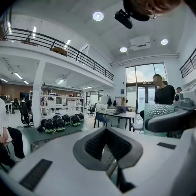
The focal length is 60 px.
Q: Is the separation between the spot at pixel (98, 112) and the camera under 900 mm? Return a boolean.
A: false
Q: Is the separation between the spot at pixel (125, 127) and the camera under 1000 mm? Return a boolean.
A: false
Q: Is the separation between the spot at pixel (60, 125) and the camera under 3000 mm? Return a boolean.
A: true
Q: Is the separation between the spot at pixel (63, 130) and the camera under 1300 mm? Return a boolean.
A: false
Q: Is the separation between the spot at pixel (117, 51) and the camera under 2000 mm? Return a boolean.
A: false
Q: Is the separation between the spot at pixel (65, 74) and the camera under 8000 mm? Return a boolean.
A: true
